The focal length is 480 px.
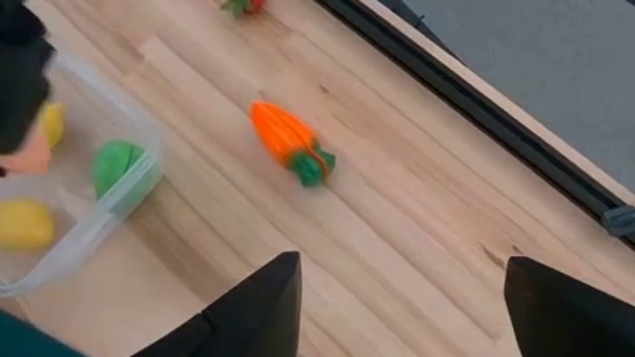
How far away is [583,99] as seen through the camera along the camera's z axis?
127.8 cm

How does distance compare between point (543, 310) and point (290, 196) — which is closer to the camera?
point (543, 310)

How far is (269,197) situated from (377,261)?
0.358ft

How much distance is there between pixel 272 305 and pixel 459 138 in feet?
1.236

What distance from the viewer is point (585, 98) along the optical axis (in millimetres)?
1278

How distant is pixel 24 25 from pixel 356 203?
264 millimetres

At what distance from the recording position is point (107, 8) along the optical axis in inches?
20.19

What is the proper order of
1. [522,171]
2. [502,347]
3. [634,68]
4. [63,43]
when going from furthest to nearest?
[634,68], [63,43], [522,171], [502,347]

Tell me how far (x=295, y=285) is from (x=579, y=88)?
55.99 inches

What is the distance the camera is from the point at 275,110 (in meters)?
0.425

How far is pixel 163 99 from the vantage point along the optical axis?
1.546ft

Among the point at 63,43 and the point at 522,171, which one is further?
the point at 63,43

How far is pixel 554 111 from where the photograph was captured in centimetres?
127.7

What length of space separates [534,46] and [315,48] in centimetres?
109.7

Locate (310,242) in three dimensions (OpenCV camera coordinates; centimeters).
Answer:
(-0.5, 5.4, 41.2)

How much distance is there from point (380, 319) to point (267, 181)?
6.04 inches

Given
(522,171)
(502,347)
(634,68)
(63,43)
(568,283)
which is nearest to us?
(568,283)

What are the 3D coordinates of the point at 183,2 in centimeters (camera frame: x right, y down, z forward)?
(-13.5, -17.8, 50.5)

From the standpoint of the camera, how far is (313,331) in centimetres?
38.8

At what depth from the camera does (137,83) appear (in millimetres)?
481

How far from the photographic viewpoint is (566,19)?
53.43 inches

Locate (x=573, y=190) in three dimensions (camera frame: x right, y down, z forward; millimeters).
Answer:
(214, 10, 389)

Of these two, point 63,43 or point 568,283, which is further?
point 63,43
